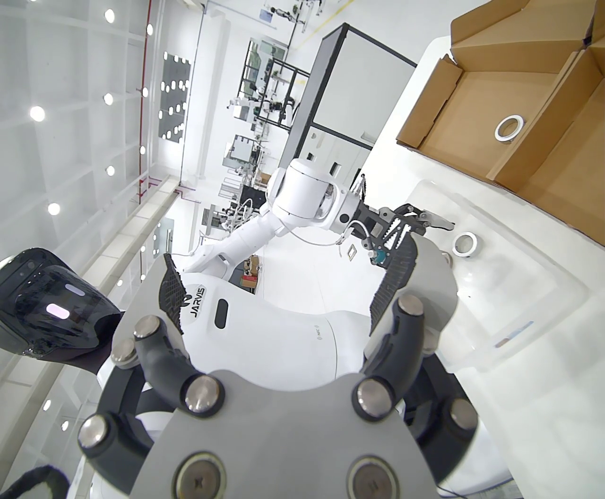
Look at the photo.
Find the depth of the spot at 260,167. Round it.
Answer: roughly 14 ft
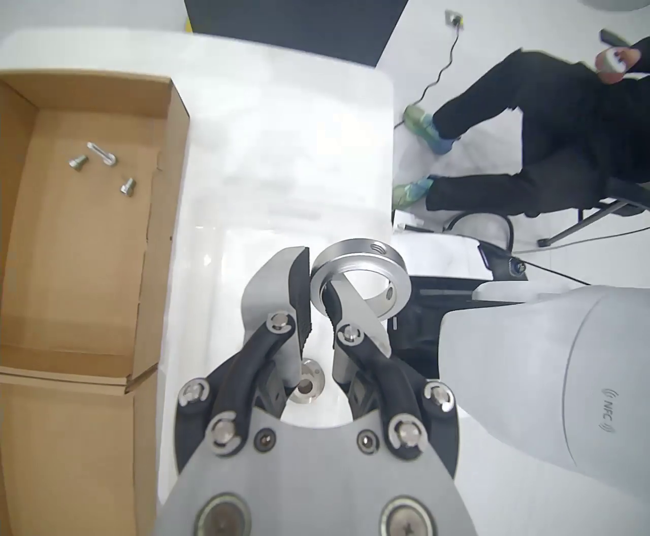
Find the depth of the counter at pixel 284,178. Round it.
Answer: roughly 1 ft
